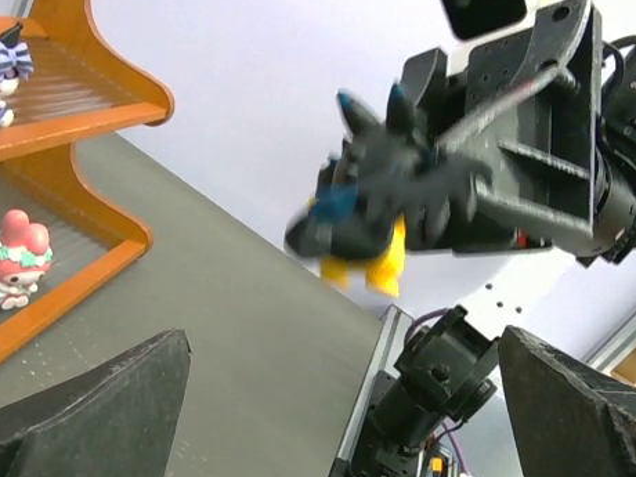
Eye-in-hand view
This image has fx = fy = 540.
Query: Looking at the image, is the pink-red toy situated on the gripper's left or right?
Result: Left
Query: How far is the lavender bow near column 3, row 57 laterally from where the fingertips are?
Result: Left 7.3 in
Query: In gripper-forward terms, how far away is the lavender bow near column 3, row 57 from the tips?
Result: 7.6 in
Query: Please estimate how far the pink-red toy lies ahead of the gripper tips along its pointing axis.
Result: 6.5 in
